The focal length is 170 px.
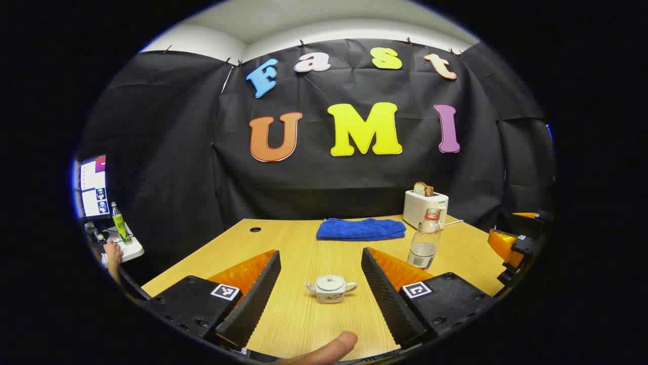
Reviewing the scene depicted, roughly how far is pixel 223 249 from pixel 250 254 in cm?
11.5

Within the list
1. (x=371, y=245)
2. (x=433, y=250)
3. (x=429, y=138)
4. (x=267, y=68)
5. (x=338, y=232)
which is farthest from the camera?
(x=267, y=68)

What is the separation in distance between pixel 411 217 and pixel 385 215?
159 mm

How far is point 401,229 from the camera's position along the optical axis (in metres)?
0.536

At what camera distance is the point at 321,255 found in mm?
460

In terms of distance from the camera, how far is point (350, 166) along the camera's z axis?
727 mm

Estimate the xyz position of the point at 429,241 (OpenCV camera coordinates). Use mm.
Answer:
(193, 114, 229)

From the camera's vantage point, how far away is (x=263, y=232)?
0.620 m

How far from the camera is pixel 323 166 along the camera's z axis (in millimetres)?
745

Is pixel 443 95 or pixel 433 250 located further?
pixel 443 95

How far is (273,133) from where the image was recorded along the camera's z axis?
2.542 ft

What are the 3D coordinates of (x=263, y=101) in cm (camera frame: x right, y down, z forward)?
(-34.1, -55.2, 78.1)

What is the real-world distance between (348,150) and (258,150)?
0.449 meters

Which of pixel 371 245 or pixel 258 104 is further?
pixel 258 104

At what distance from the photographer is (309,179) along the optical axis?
75.3 centimetres

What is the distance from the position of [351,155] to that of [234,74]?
3.564 feet

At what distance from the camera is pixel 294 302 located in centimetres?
24.9

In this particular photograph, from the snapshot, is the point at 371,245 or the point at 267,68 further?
the point at 267,68

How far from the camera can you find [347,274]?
35.5 centimetres

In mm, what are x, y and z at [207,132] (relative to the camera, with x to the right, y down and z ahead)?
(-662, -347, 720)

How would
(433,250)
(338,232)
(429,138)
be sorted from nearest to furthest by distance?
(433,250) → (338,232) → (429,138)

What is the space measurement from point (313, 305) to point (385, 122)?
2.667 feet

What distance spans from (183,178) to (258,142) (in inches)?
18.23
